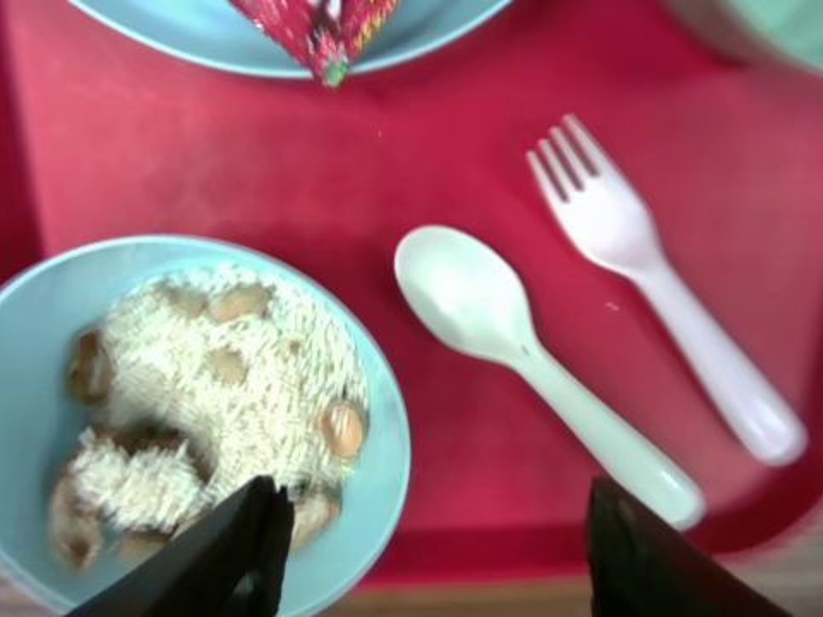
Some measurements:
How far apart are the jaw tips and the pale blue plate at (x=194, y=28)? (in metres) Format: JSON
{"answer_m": 0.143}

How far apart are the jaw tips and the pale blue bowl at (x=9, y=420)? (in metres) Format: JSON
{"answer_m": 0.128}

